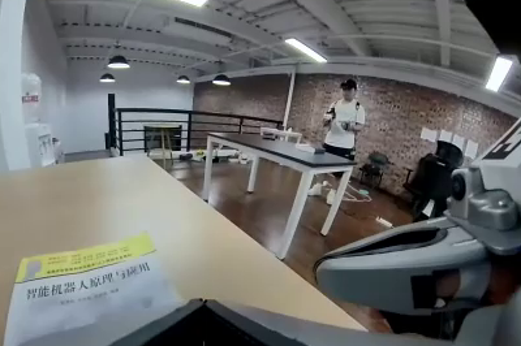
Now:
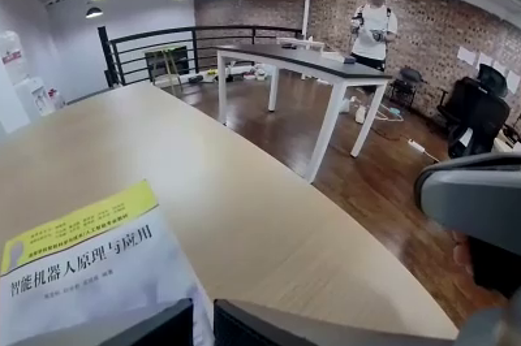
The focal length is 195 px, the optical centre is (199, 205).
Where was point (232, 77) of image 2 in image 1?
[218, 158]
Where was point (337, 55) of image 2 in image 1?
[309, 146]
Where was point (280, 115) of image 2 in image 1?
[258, 196]
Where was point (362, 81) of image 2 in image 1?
[330, 168]
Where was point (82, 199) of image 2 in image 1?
[93, 240]
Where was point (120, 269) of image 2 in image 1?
[125, 289]
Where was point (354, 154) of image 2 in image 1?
[324, 232]
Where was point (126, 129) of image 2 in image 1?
[130, 193]
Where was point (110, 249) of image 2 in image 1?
[117, 275]
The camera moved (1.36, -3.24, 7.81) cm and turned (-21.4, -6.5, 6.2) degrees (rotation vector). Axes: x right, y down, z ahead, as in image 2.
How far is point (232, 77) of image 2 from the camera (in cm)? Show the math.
Same point in image 1: (218, 158)
Lens distortion: too large to triangulate
Depth ≈ 317.7 cm
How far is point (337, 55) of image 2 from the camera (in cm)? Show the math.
Same point in image 1: (309, 146)
Lens distortion: too large to triangulate
Depth ≈ 101.2 cm
